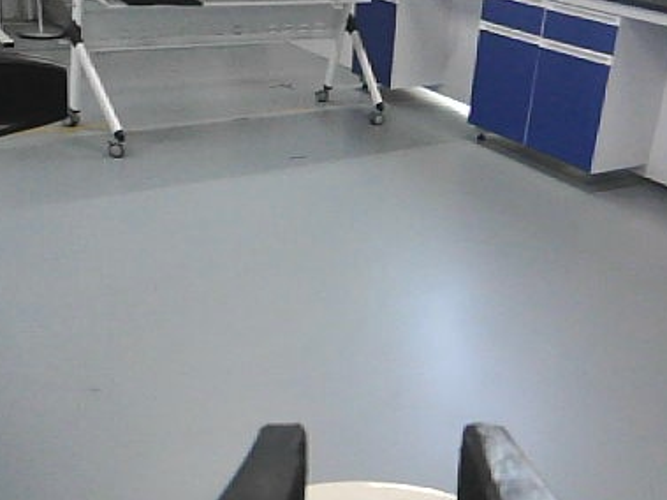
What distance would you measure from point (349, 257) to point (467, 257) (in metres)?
0.392

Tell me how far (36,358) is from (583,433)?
1311mm

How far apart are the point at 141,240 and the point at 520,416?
140.6 centimetres

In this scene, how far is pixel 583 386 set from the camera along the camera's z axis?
2122 mm

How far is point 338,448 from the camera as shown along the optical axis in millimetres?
1846

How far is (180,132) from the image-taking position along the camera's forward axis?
3924 millimetres

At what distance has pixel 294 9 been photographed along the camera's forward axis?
4074mm

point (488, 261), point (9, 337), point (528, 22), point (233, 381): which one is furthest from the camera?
point (528, 22)

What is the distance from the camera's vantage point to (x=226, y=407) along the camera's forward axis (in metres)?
1.967

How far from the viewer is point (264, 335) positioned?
2.289 meters

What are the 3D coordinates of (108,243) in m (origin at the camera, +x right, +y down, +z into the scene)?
(-0.709, -0.017, 2.784)

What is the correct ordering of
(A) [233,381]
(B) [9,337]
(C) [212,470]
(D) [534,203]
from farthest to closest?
1. (D) [534,203]
2. (B) [9,337]
3. (A) [233,381]
4. (C) [212,470]

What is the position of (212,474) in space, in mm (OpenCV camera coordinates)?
(-244, 454, 1749)

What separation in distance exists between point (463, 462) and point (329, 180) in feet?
10.988

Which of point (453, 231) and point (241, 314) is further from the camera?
point (453, 231)

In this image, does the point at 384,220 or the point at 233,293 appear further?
the point at 384,220

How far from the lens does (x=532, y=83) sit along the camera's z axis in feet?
12.030

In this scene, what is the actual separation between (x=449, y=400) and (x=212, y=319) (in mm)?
704

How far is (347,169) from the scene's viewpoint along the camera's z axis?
3578 millimetres

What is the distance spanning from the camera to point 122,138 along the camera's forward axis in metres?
3.566

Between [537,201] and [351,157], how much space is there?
0.846m

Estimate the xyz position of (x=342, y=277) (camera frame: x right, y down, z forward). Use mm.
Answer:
(27, 85, 2639)

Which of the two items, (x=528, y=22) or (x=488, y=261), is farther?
(x=528, y=22)
